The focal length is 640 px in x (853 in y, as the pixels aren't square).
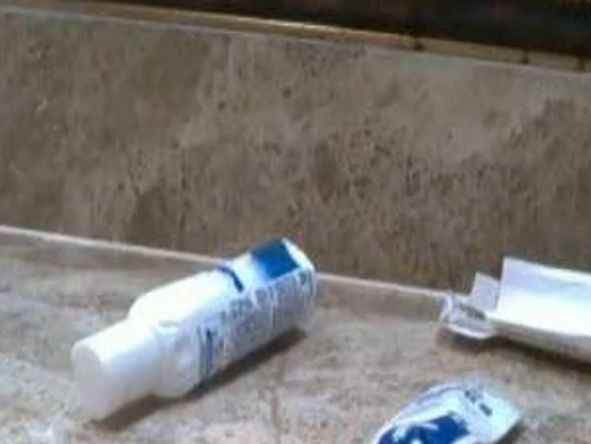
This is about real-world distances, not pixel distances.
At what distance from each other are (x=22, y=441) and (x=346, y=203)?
24.6 centimetres

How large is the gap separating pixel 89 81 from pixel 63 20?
0.035m

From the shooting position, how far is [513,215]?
42.6 cm

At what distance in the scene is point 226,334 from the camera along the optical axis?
0.309 metres

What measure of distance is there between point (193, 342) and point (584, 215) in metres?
0.274

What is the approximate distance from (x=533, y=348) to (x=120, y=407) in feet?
0.774

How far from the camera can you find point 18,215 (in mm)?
494

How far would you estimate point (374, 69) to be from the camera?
1.415 feet

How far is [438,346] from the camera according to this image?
37.0 centimetres

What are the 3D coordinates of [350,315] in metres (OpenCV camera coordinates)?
(0.035, 0.044, 0.399)

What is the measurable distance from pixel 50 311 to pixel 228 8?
18.9cm

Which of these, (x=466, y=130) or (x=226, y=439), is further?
(x=466, y=130)

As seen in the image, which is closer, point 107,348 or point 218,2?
point 107,348

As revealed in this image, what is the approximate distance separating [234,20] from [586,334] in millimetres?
273

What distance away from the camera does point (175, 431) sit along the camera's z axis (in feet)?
0.916

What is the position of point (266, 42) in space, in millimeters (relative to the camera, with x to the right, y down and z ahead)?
(-19, -91, 442)

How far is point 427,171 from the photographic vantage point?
17.07 inches

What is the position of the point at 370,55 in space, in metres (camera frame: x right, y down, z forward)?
(0.050, -0.083, 0.431)

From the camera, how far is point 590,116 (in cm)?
40.9

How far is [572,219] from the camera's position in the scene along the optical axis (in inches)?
16.50
